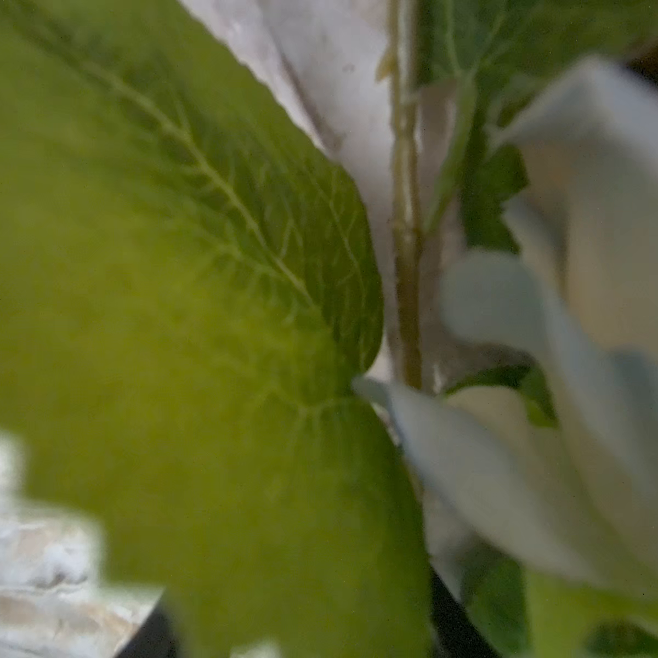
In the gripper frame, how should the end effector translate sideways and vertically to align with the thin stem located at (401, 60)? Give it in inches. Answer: right: 0.7; up: 3.9
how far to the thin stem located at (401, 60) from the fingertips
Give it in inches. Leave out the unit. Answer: 4.0
